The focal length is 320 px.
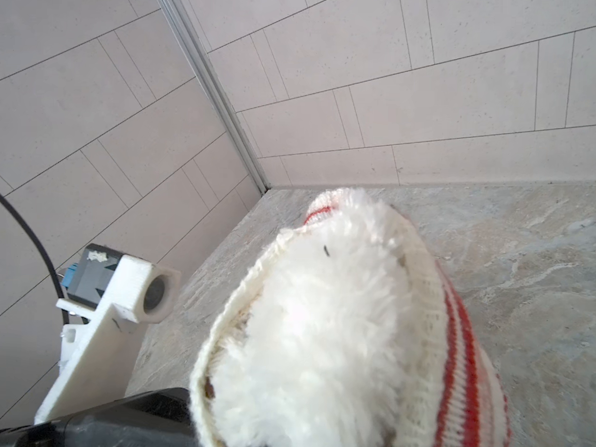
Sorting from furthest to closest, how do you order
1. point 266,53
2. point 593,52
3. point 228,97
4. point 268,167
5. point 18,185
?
point 268,167 > point 228,97 > point 266,53 > point 18,185 > point 593,52

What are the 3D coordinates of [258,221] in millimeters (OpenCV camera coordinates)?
(-94, -1, 782)

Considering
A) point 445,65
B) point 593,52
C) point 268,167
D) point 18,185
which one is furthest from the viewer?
point 268,167

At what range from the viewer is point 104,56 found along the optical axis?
0.65 m

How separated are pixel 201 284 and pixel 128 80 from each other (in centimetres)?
41.3

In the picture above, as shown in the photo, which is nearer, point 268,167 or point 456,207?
point 456,207

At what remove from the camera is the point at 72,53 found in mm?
617

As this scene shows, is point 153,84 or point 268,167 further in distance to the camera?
point 268,167

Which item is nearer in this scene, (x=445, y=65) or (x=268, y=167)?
(x=445, y=65)

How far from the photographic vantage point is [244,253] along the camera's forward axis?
2.310 ft

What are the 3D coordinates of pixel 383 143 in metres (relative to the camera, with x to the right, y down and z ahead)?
(0.174, -0.147, 0.654)

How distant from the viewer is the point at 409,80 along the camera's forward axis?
55.7cm

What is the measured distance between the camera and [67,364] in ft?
0.57

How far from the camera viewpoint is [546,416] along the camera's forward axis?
28.1 centimetres

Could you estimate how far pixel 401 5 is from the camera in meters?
0.50

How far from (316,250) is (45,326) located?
2.283 ft

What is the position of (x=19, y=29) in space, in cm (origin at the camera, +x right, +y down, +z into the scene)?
(-44.9, -29.4, 56.6)

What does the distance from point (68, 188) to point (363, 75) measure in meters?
0.57

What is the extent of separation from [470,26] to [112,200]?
0.69m

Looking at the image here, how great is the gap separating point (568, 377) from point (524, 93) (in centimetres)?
37.3

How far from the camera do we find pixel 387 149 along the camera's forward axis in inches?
25.90

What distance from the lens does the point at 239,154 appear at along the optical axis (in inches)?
34.86

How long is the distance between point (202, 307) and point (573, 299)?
0.57 m
